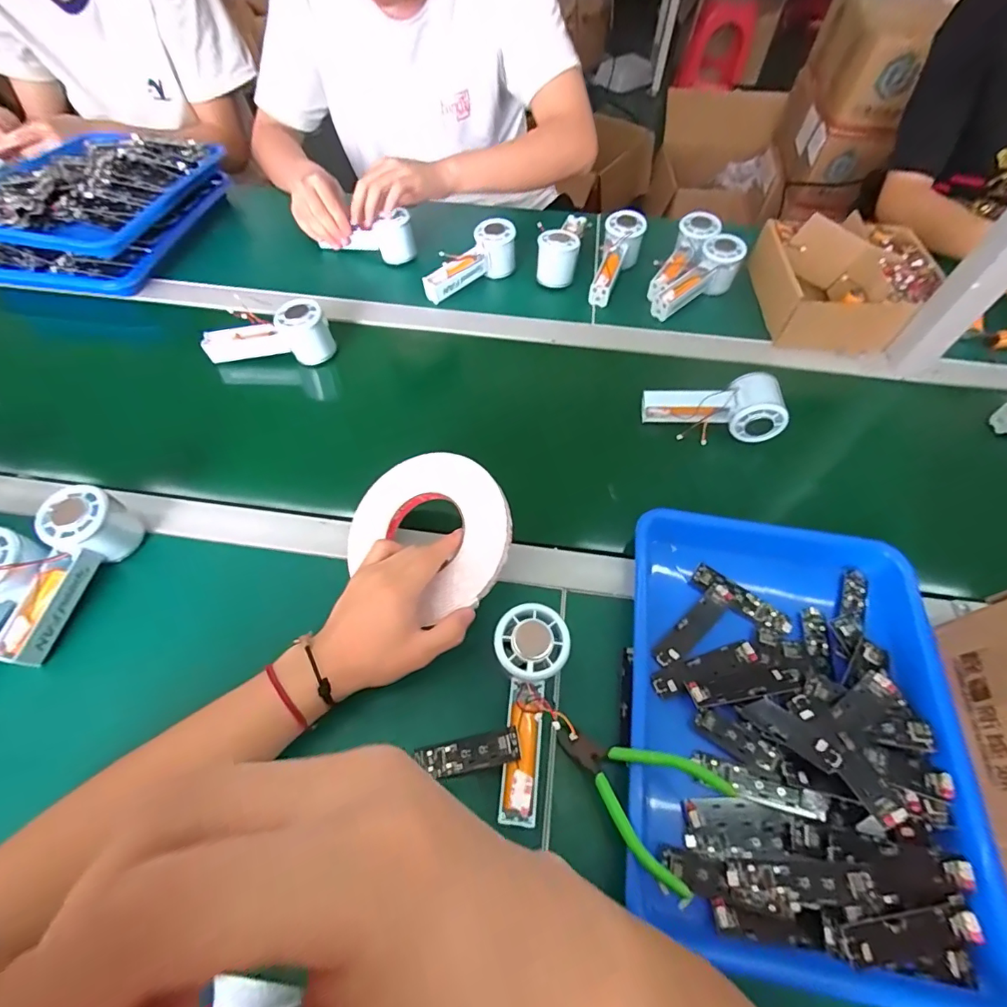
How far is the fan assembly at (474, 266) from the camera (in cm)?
70.0
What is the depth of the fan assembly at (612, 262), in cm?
70.6
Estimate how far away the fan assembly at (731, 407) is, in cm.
55.5
